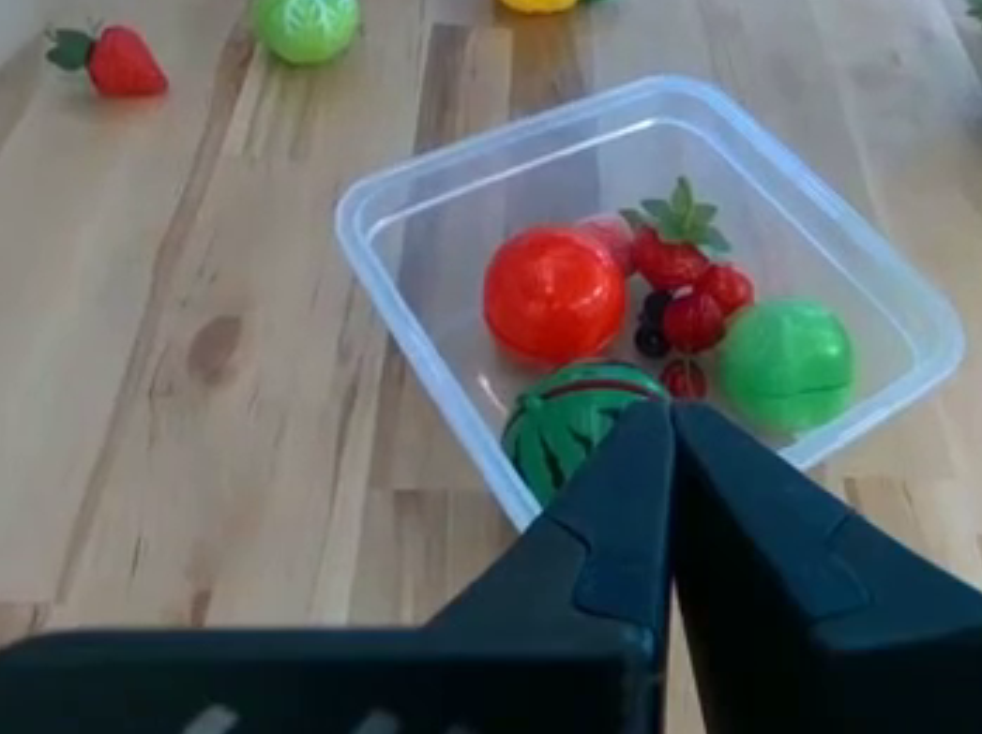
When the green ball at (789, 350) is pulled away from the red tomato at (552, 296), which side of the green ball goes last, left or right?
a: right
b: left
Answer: b: left
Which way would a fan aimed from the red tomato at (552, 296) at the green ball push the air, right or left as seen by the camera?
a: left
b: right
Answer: b: right
